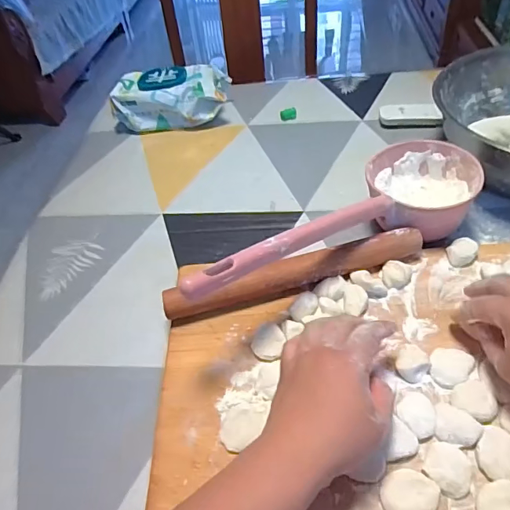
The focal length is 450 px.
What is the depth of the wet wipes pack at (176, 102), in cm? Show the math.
Opposite edges: (109, 95), (230, 83)
Real span ≈ 20.7 cm
Apparent span = √((230 − 109)² + (95 − 83)²) = 122 px
Depth = focal length × real span ÷ apparent span = 450 × 20.7 ÷ 122 = 76.4 cm
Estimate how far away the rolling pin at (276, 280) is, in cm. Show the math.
Opposite edges: (163, 309), (422, 240)
Real span ≈ 27.2 cm
Apparent span = √((422 − 163)² + (309 − 240)²) = 268 px
Depth = focal length × real span ÷ apparent span = 450 × 27.2 ÷ 268 = 45.7 cm
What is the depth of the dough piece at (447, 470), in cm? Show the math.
Opposite edges: (448, 443), (448, 497)
Real span ≈ 4.0 cm
Apparent span = 497 − 443 = 54 px
Depth = focal length × real span ÷ apparent span = 450 × 4.0 ÷ 54 = 33.3 cm
